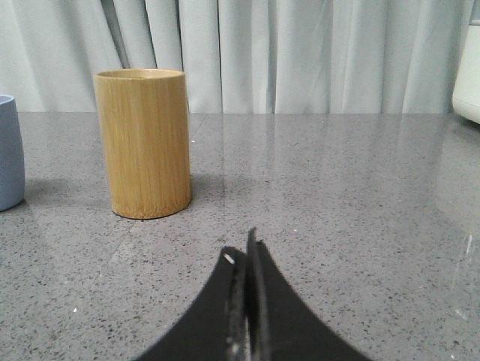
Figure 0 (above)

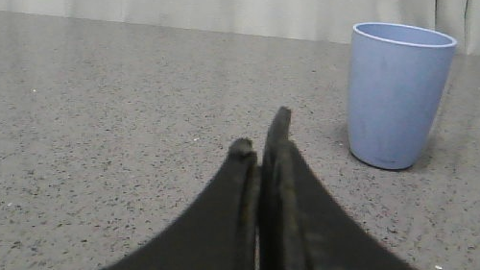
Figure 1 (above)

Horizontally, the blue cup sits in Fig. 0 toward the left.
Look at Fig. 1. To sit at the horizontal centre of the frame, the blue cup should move left.
